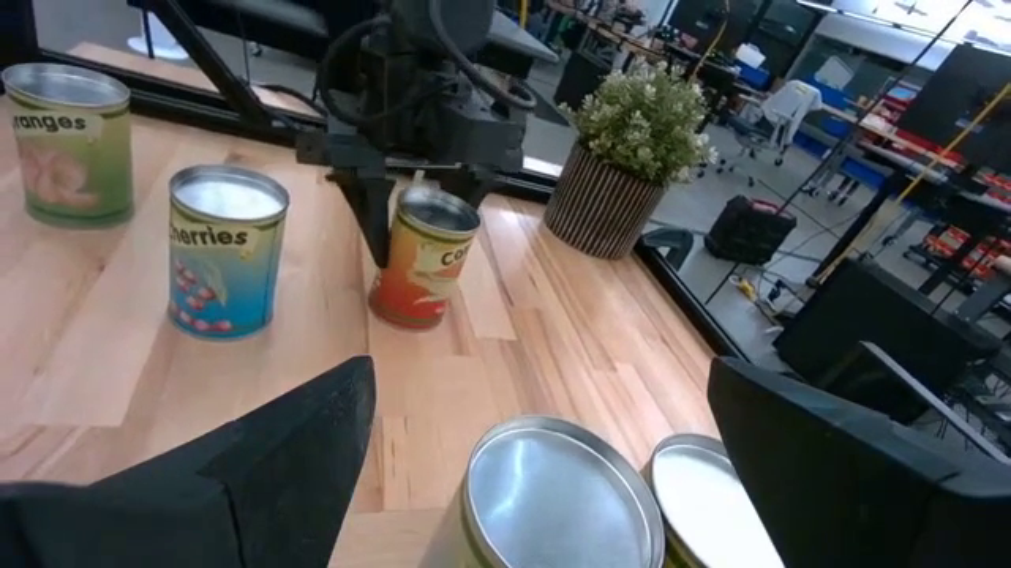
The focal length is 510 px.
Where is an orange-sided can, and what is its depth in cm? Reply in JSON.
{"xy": [413, 261], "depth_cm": 39.3}
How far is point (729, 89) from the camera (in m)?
4.164
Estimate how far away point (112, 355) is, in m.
0.309
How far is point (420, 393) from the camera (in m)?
0.372
